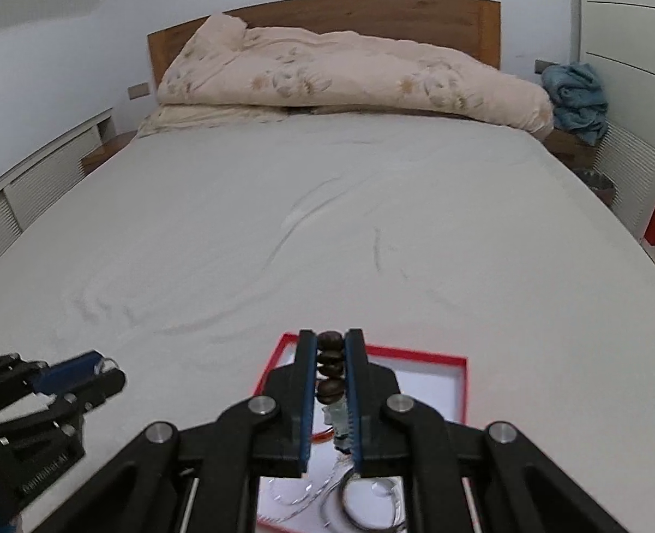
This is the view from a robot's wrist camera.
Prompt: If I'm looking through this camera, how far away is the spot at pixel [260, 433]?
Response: about 6.9 centimetres

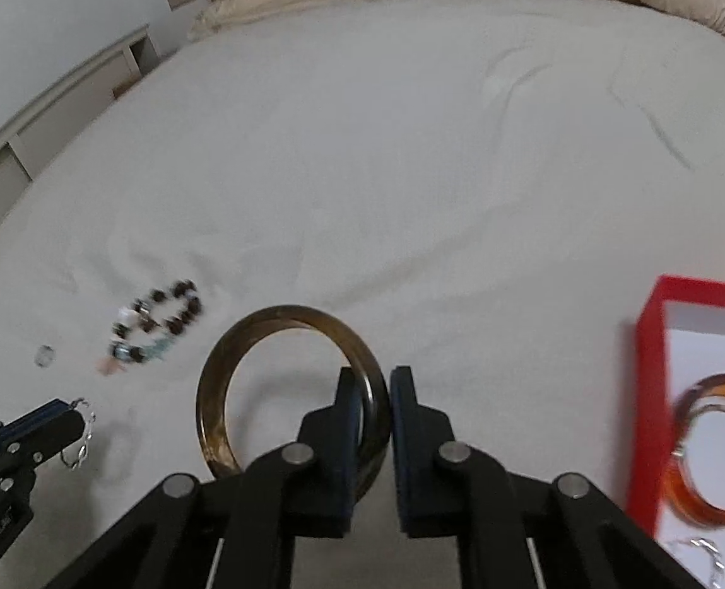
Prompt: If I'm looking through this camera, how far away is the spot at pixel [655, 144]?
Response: about 24.9 centimetres

